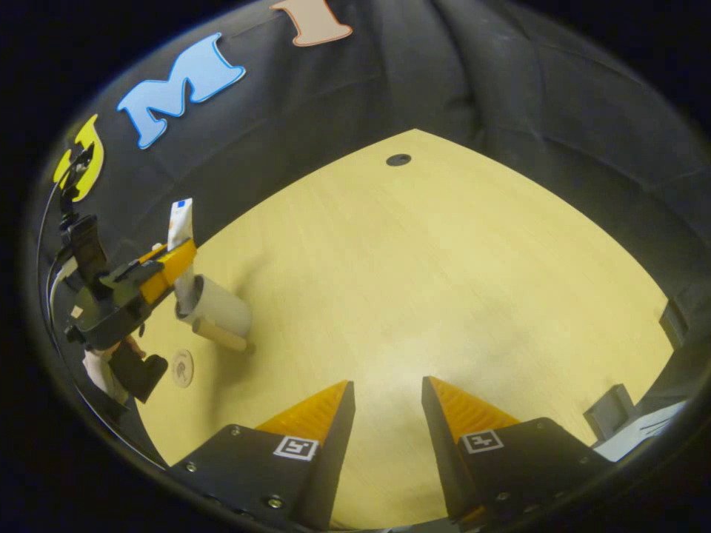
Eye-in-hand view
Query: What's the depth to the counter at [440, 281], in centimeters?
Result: It's 27.3cm away.
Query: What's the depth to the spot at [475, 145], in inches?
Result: 25.2in or so.
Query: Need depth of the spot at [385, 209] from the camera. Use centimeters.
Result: Its depth is about 38.7cm.
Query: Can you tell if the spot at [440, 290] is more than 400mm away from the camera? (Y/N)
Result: N
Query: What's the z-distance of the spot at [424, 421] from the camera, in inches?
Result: 7.3in or so.
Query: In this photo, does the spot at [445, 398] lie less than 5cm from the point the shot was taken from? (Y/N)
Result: N
